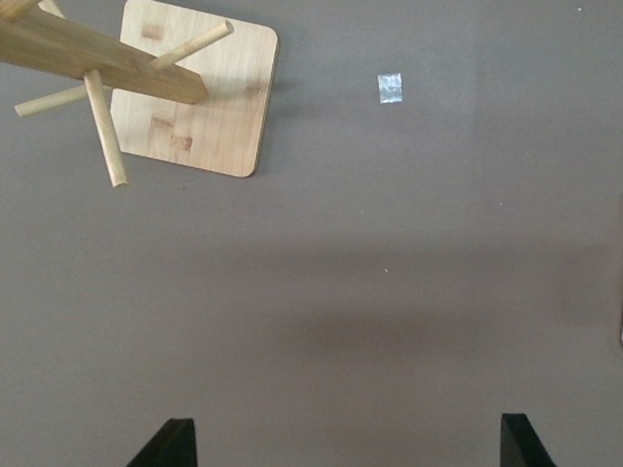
Q: Does the small silvery scrap lie left or right of the jaws?
A: The small silvery scrap? right.
Q: How far away along the pointing direction is the small silvery scrap from the gripper fingertips?
A: Looks like 40.7 cm.
Q: wrist view, how much up or down to line the jaws with the small silvery scrap?
A: Go 19.0 cm up.
